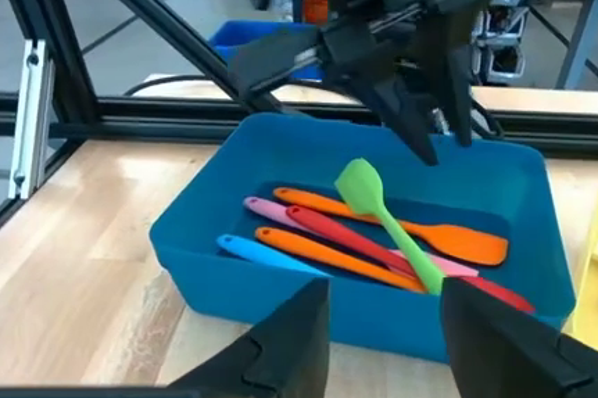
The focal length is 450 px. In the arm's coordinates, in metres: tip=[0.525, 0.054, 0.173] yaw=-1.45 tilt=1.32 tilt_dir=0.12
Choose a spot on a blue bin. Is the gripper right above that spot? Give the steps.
Blue bin: pixel (228, 266)
Going straight down, the gripper lands: below the image
Offset right in the image ~ -0.078 m
Offset up in the image ~ 0.122 m
Image right, in the arm's axes = (cos(yaw), sin(yaw)) = (cos(-1.45), sin(-1.45)) = (0.121, -0.993)
Image up, in the arm's axes = (-sin(yaw), cos(yaw)) = (0.993, 0.121)
Move = offset right * image right + offset up * image up = -0.078 * (0.121, -0.993) + 0.122 * (0.993, 0.121) = (0.112, 0.092) m
New position = tip + move = (0.525, 0.054) + (0.112, 0.092) = (0.637, 0.146) m
Distance to move = sqrt(0.112**2 + 0.092**2) = 0.145 m
Lined up (within 0.02 m)? 0.145 >= 0.02, so no
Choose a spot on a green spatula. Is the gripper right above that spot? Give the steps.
Green spatula: pixel (409, 251)
Going straight down, the gripper lands: below the image
Offset right in the image ~ 0.040 m
Offset up in the image ~ 0.181 m
Image right, in the arm's axes = (cos(yaw), sin(yaw)) = (cos(-1.45), sin(-1.45)) = (0.121, -0.993)
Image up, in the arm's axes = (-sin(yaw), cos(yaw)) = (0.993, 0.121)
Move = offset right * image right + offset up * image up = 0.040 * (0.121, -0.993) + 0.181 * (0.993, 0.121) = (0.185, -0.018) m
New position = tip + move = (0.525, 0.054) + (0.185, -0.018) = (0.710, 0.036) m
Distance to move = sqrt(0.185**2 + (-0.018)**2) = 0.186 m
Lined up (within 0.02 m)? 0.186 >= 0.02, so no
